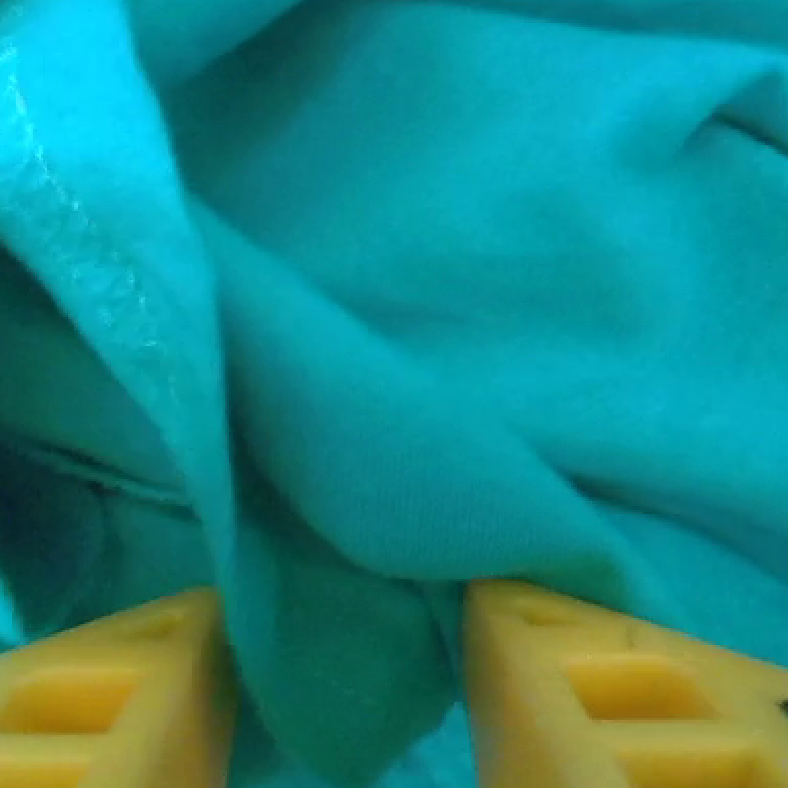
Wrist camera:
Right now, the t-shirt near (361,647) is 3 millimetres from the gripper tips.
